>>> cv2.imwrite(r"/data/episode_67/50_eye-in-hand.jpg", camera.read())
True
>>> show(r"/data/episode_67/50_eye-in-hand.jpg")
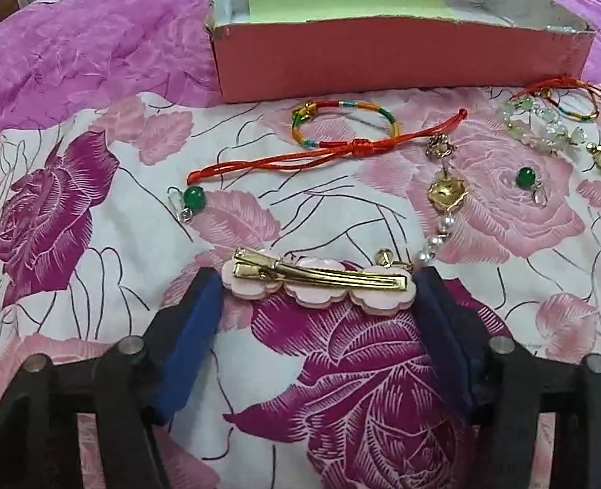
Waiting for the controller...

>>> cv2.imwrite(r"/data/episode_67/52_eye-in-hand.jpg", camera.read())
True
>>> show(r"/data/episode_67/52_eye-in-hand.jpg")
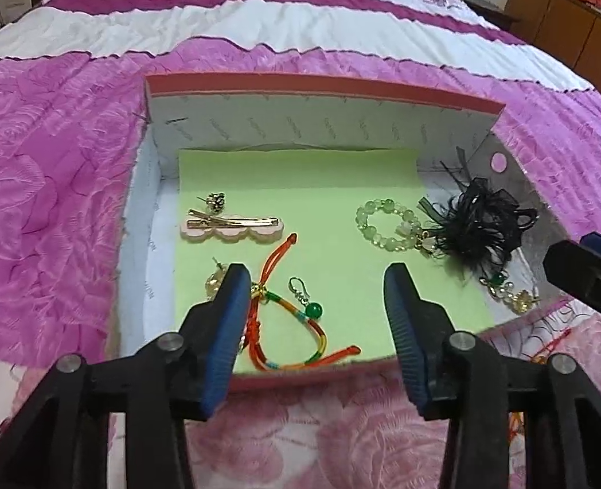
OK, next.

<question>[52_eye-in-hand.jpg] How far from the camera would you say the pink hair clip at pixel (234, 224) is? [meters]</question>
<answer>Estimated at 0.221 metres.</answer>
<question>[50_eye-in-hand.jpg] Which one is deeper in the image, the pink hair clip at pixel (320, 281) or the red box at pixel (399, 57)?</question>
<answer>The red box is further.</answer>
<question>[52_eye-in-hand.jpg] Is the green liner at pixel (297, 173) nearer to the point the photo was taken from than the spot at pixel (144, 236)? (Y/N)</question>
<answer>N</answer>
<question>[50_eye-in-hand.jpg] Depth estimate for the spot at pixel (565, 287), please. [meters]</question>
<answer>Estimated at 0.110 metres.</answer>
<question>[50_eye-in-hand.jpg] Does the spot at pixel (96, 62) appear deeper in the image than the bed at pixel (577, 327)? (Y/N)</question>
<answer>Y</answer>
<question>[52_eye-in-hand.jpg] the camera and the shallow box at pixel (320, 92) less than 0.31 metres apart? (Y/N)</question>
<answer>Y</answer>
